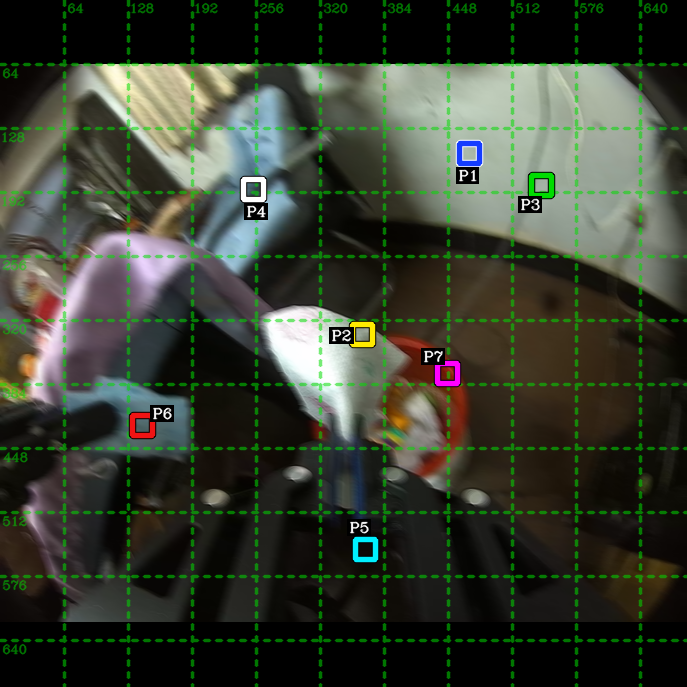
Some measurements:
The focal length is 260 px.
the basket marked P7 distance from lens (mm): 332
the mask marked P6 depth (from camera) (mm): 96
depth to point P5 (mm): 622
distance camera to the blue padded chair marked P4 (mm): 430
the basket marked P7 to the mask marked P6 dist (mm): 331
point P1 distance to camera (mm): 511
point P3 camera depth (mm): 453
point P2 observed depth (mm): 119
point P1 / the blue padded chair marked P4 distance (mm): 581
